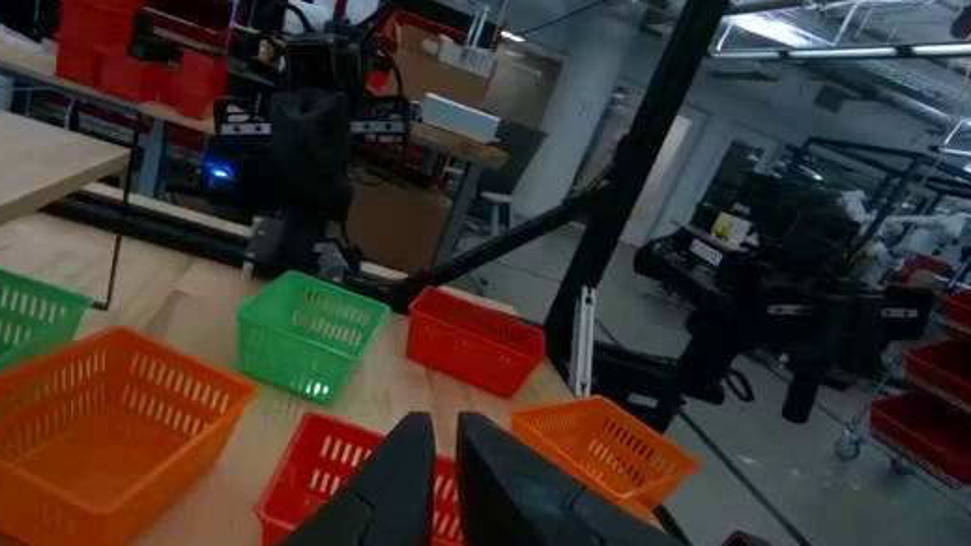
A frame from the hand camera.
How far to the side of the end effector does the orange basket located at column 75, row 442 lie? No need to be exact. Answer in a sentence. Lining my fingers up with the orange basket located at column 75, row 442 takes a sideways move of 215 millimetres left.
Given the gripper's current pointing direction, how far ahead of the fingertips is the orange basket located at column 75, row 442? No need to be exact. Answer in a sentence. Along where the gripper points, the separation between its tips and the orange basket located at column 75, row 442 is 240 millimetres.
